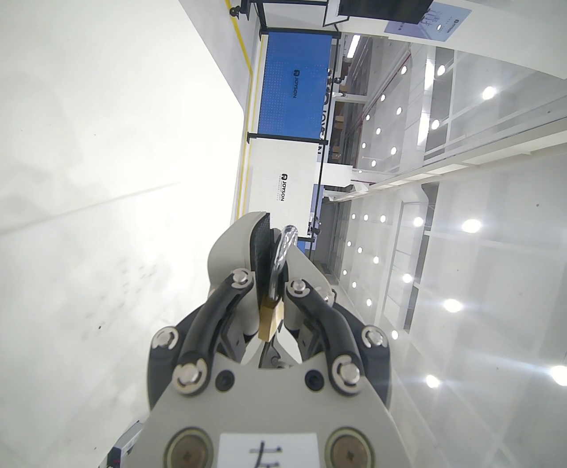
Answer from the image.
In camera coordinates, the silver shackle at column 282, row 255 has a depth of 11 cm.
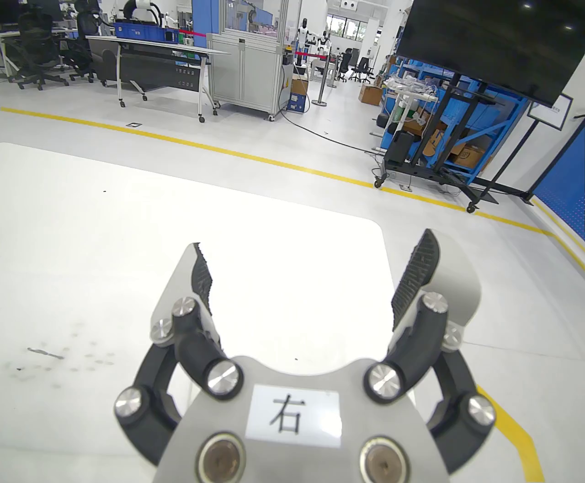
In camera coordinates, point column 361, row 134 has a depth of 316 cm.
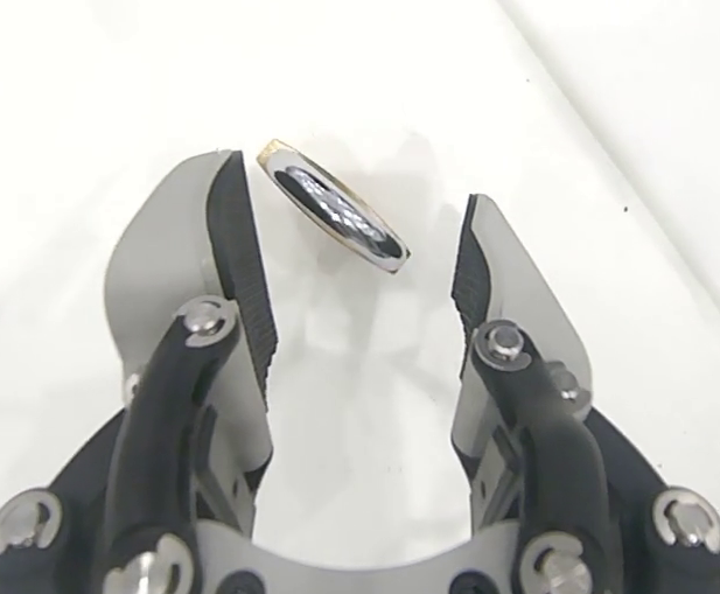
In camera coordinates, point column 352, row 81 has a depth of 16 cm.
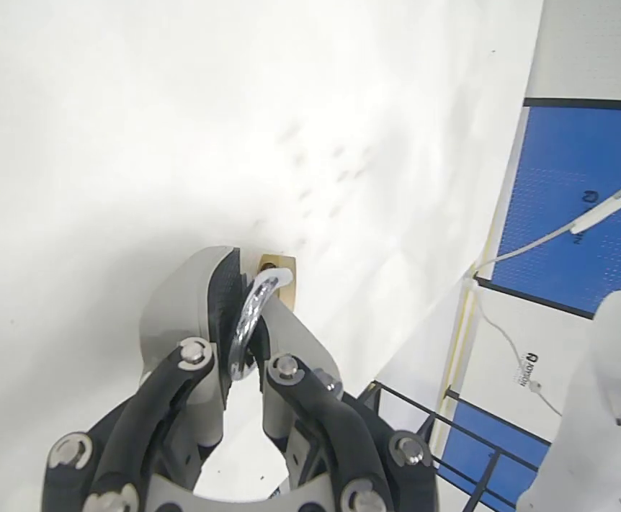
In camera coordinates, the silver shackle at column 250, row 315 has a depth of 11 cm.
